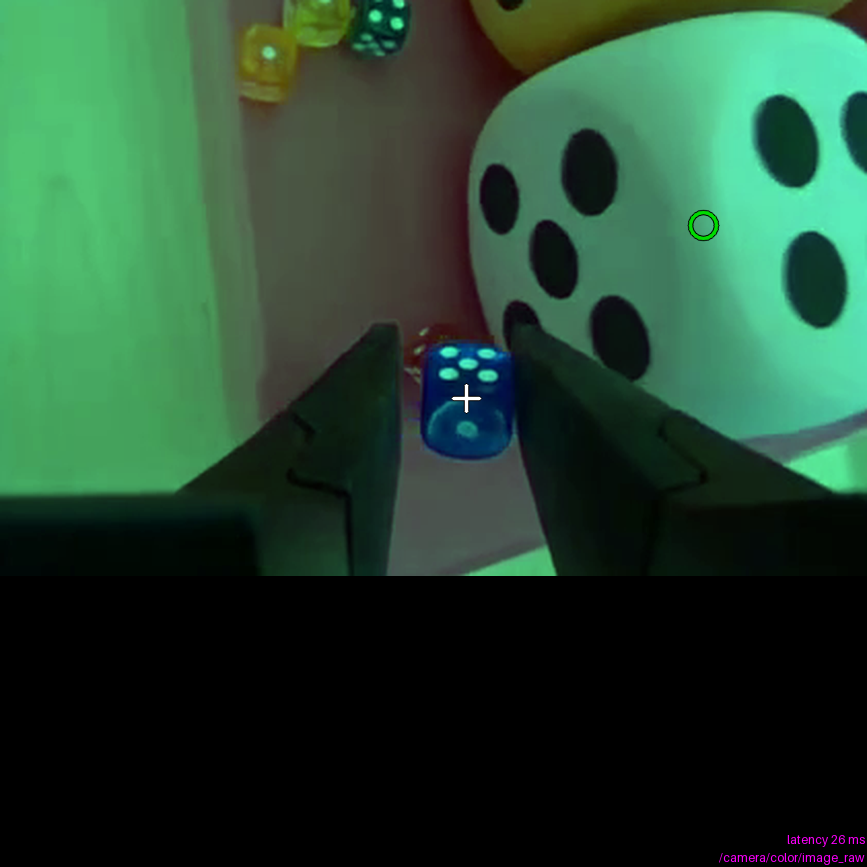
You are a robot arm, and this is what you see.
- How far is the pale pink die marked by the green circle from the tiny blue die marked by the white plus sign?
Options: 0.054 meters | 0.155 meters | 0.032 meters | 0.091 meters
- 0.054 meters
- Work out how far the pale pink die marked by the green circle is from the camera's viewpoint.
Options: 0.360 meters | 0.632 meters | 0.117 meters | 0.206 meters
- 0.117 meters
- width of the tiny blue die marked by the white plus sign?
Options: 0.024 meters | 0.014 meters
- 0.014 meters
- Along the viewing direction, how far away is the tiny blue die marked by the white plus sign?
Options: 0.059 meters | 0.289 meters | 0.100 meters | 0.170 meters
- 0.100 meters
